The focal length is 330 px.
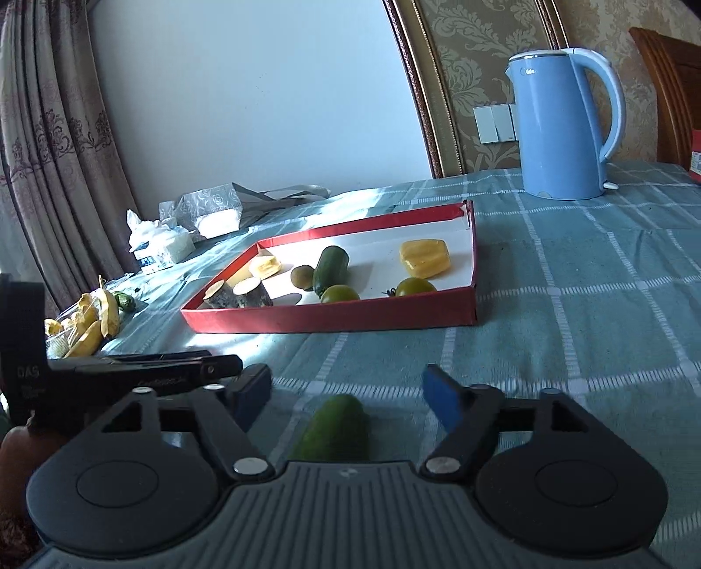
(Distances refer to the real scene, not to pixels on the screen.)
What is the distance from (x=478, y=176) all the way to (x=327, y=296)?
20.05 inches

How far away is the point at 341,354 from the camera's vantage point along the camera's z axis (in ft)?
0.835

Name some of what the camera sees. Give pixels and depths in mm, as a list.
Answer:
- red tray (333,321): 272 mm

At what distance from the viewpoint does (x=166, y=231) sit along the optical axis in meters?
0.686

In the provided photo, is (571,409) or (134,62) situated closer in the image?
(571,409)

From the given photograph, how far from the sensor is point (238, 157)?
97.1cm

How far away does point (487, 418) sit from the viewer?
75mm

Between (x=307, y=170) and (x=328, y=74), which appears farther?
(x=307, y=170)

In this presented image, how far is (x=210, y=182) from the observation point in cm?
106.2

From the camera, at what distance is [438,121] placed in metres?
0.664

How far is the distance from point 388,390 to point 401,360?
28 mm

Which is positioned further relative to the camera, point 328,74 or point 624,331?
point 328,74

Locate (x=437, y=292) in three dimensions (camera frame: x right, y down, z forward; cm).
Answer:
(6.4, 0.0, 22.7)

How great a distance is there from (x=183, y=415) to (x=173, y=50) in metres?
1.304

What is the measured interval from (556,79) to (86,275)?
1467 millimetres

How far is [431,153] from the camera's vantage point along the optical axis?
0.707 meters

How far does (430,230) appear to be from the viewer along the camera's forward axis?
0.389 metres

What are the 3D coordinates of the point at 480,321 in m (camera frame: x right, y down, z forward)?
(0.102, 0.023, 0.237)
